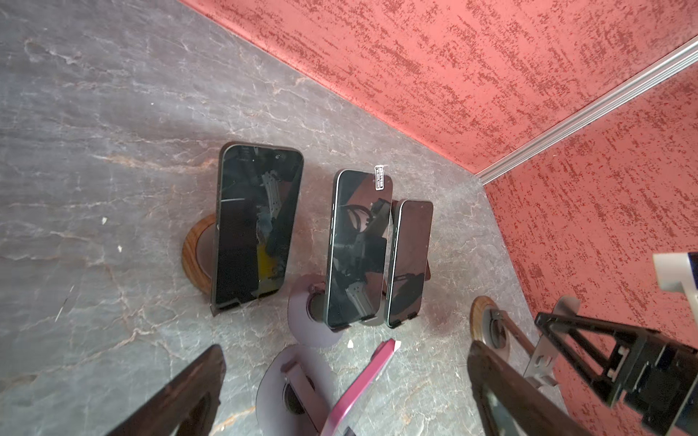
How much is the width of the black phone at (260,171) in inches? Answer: 2.8 inches.
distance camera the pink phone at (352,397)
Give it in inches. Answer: 5.8 inches.
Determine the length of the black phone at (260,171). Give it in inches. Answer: 5.7 inches.
